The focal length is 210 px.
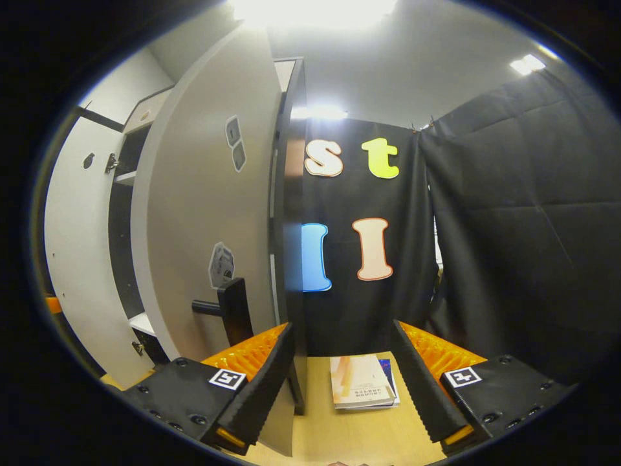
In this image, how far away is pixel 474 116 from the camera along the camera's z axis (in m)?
0.513

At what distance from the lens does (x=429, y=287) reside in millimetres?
875

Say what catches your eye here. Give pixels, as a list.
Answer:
- table (346, 434)

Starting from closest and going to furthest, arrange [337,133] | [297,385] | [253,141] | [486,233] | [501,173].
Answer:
[253,141] < [297,385] < [501,173] < [486,233] < [337,133]

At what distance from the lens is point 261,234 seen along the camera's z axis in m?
0.281

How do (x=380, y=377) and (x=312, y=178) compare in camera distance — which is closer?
(x=380, y=377)

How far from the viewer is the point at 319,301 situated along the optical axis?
0.803m

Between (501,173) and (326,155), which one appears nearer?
(501,173)

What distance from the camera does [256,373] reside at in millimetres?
77

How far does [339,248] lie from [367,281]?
0.213 meters

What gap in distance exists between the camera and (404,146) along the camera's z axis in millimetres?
976

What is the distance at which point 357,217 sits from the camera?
0.878 meters

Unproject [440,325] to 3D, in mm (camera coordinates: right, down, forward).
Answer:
(616, 517, 755)

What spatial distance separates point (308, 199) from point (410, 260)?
58.8cm

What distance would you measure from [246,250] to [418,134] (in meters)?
1.248

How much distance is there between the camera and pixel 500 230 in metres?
0.470

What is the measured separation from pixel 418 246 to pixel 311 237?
0.544m

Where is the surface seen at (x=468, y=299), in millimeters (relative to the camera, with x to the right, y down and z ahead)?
(627, 307, 601)
